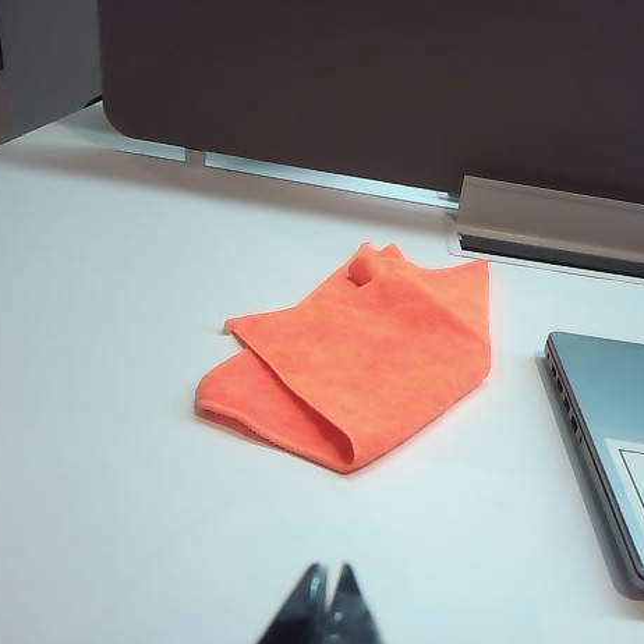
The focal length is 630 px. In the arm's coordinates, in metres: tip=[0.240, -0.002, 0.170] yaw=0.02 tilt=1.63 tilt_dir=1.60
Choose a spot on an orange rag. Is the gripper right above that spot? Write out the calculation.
Orange rag: at (354, 356)
Where the gripper would land: below the picture
Offset right in the picture ≈ -0.001 m
Offset up in the picture ≈ 0.312 m
Picture right, in the arm's axes = (cos(yaw), sin(yaw)) = (cos(0.02), sin(0.02)) = (1.000, 0.020)
Picture up, in the arm's axes = (-sin(yaw), cos(yaw)) = (-0.020, 1.000)
Move = offset right × picture right + offset up × picture up = -0.001 × (1.000, 0.020) + 0.312 × (-0.020, 1.000) = (-0.007, 0.312) m
New position = tip + move = (0.240, -0.002) + (-0.007, 0.312) = (0.233, 0.310) m
Length of the move = √((-0.007)² + 0.312²) = 0.312 m
Lined up (within 0.02 m)? 0.312 ≥ 0.02, so no
